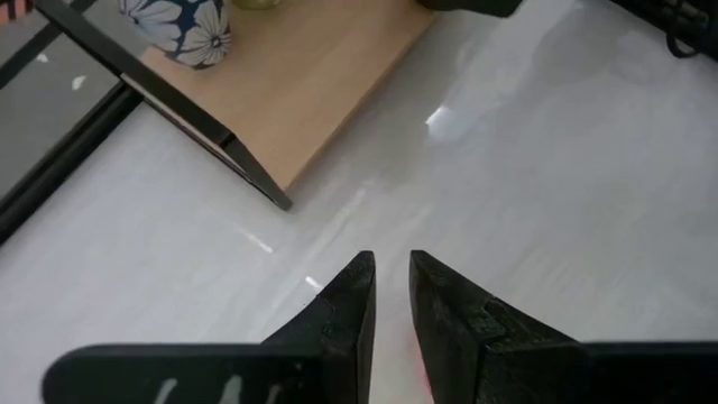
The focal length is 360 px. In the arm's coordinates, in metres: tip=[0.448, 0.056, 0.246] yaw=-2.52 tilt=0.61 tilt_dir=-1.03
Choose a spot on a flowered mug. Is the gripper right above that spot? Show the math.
Flowered mug: at (180, 25)
Where the gripper would land: (359, 292)
Error right in the picture ~ -0.142 m
Error up in the picture ~ 0.195 m
Picture right, in the arm's axes = (cos(yaw), sin(yaw)) = (cos(-2.52), sin(-2.52)) = (-0.813, -0.582)
Picture up, in the arm's axes = (-sin(yaw), cos(yaw)) = (0.582, -0.813)
Move = error right * picture right + error up * picture up = -0.142 * (-0.813, -0.582) + 0.195 * (0.582, -0.813) = (0.229, -0.076) m
New position = tip + move = (0.448, 0.056) + (0.229, -0.076) = (0.677, -0.020) m
Length of the move = sqrt(0.229**2 + (-0.076)**2) = 0.241 m
Lined up (within 0.02 m)? 0.241 >= 0.02, so no
